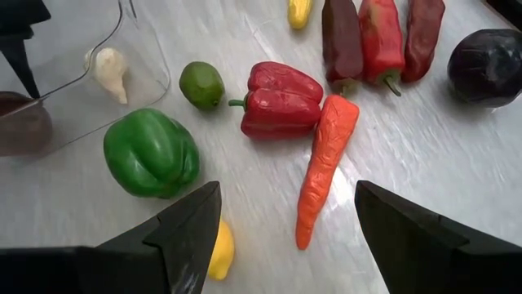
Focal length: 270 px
Forward gap along the approach axis between gripper tips and the orange carrot?
123 mm.

Am I to the right of the orange carrot, meaning I should slide left?
Nope.

Fingertips: closer than 200 mm to the red pepper?
Yep.

